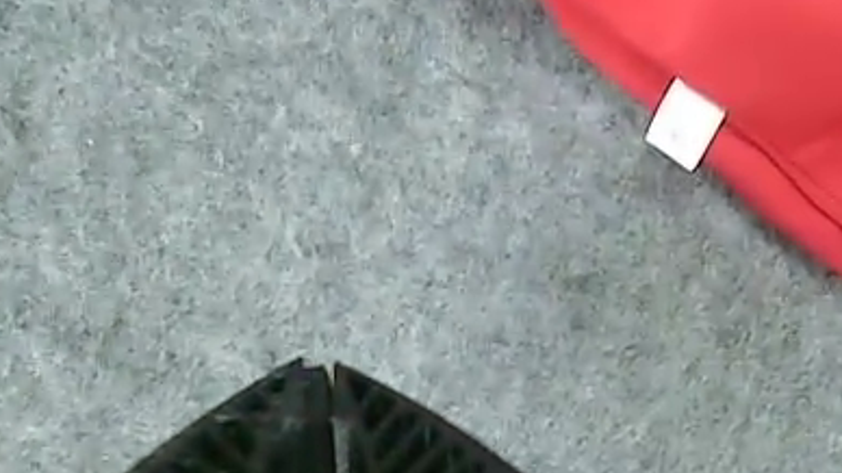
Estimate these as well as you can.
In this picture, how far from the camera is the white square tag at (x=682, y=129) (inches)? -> Maybe 8.5 in.
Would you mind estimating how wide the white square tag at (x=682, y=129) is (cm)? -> I'd put it at 1.5 cm.
